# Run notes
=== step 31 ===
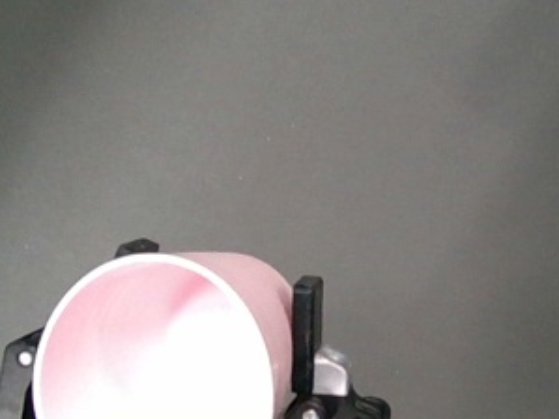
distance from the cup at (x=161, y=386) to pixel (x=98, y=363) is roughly 1 inch
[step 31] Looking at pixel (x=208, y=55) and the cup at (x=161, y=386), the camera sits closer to the cup at (x=161, y=386).
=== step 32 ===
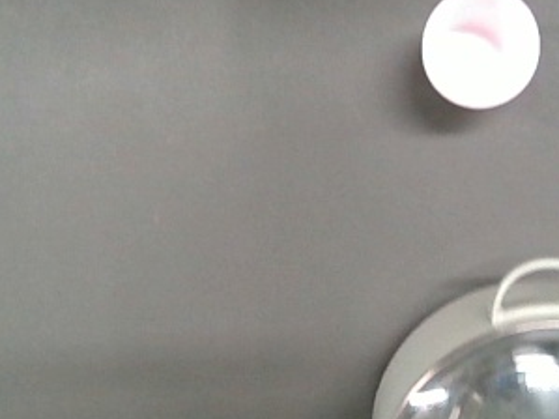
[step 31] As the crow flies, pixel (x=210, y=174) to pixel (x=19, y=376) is 15 inches.
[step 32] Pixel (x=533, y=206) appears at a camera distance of 22 inches.
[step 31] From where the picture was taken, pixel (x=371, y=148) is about 24 inches away.
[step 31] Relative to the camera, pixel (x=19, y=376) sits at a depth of 10 inches.
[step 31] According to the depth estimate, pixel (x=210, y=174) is 25 inches from the camera.
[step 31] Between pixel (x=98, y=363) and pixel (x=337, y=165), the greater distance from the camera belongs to pixel (x=337, y=165).
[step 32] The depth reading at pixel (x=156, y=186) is 23 inches.
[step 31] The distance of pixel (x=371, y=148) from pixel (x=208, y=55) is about 6 inches.
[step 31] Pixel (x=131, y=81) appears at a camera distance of 24 inches.
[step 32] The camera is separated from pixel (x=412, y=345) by 21 inches.
